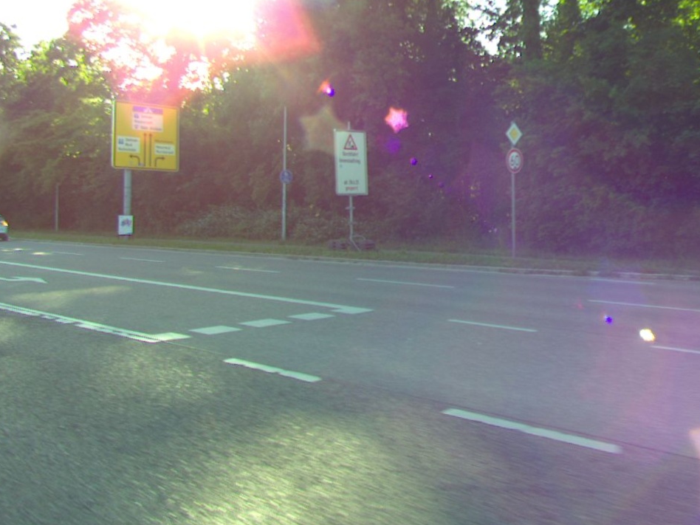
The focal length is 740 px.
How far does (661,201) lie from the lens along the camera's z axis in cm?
1951

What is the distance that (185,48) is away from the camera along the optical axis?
5453cm

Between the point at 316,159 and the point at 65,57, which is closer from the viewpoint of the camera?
the point at 316,159

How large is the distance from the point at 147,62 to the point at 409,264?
44.4 metres

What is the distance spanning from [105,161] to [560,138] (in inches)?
1160

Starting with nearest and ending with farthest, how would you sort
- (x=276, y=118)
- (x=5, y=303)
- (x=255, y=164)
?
(x=5, y=303), (x=276, y=118), (x=255, y=164)

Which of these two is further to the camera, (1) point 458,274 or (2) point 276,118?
(2) point 276,118

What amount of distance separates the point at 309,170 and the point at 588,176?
14.6 meters

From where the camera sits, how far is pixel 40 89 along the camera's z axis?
54.6 metres

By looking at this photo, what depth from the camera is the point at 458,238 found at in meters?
27.9

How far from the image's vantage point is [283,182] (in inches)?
1302

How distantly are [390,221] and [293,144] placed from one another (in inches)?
513

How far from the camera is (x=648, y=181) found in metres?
19.7

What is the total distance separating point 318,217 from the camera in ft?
106

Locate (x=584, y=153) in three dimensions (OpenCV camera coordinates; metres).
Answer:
(6.77, -3.05, 20.45)

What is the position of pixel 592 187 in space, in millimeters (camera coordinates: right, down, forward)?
(7364, -2202, 21548)

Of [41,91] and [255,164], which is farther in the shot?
[41,91]

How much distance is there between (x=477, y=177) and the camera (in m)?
35.5

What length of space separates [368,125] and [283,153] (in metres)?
13.6

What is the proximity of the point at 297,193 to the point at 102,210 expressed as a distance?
1832cm

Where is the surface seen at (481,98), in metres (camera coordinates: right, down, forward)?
(5.28, -6.40, 28.90)

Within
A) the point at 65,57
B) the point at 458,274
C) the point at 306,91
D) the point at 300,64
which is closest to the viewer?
the point at 458,274

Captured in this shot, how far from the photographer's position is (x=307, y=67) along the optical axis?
30.7 meters
